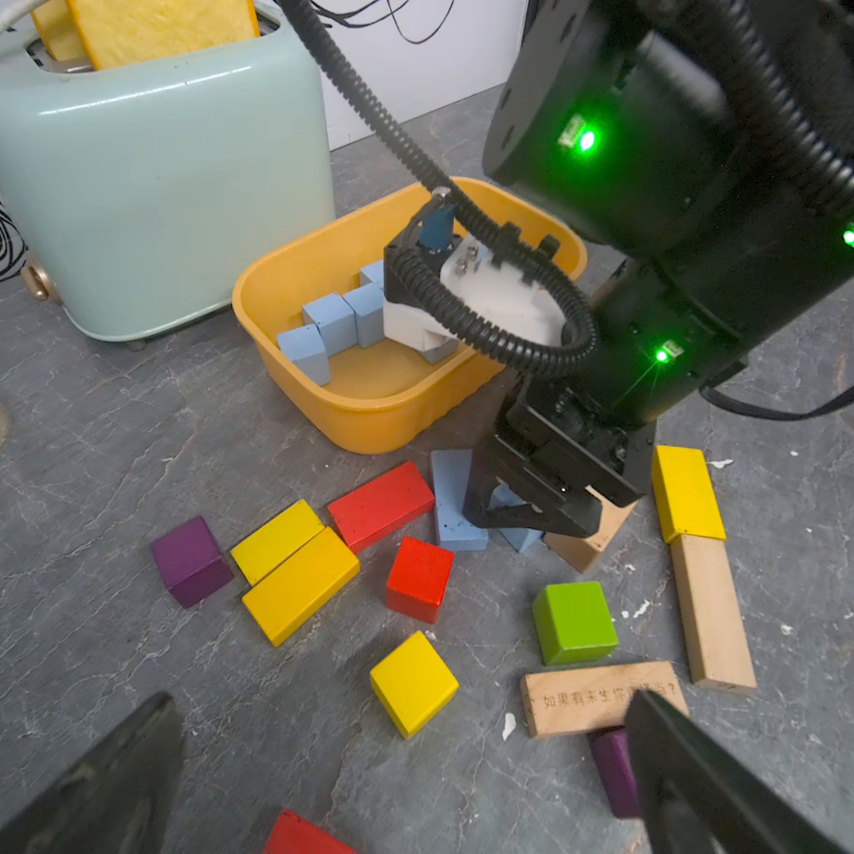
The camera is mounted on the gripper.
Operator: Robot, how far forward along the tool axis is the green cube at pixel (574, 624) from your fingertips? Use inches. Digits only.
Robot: 4.2
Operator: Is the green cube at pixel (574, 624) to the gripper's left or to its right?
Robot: right
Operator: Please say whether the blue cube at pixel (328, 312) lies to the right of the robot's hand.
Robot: nope
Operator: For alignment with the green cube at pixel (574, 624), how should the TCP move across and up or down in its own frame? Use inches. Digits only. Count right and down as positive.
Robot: 3.3, 3.8
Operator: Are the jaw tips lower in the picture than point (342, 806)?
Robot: nope
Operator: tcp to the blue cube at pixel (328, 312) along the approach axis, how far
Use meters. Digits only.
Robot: 0.293
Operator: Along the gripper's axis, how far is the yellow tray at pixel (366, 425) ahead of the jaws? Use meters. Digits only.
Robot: 0.188
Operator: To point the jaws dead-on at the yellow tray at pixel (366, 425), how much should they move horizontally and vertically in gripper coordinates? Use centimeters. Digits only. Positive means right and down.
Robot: -2.1, 3.6
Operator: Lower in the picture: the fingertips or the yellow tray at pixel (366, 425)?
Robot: the fingertips
